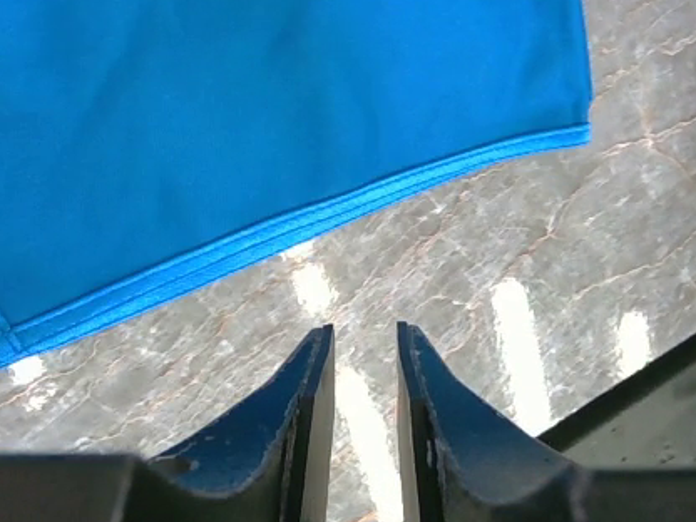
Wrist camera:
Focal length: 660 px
Please compute the straight-line distance between point (532,241) and point (295,112).
A: 8.5 cm B: 5.3 cm C: 13.5 cm D: 21.6 cm
C
Estimate the camera's range to point (295,112).
A: 23.0 cm B: 44.3 cm
A
Camera-to-point (639,218) range?
A: 61.6 cm B: 33.1 cm
B
